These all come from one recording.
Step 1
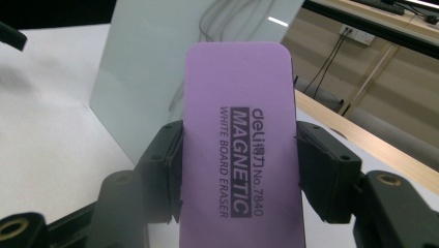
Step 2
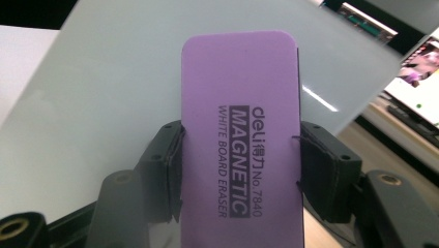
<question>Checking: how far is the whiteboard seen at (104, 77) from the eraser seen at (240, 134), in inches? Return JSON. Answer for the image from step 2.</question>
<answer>{"value_in": 5.4}</answer>
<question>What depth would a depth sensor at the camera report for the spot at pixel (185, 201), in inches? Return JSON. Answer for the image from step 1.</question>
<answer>{"value_in": 3.1}</answer>
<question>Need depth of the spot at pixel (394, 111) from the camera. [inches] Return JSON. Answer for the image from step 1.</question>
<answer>{"value_in": 50.6}</answer>
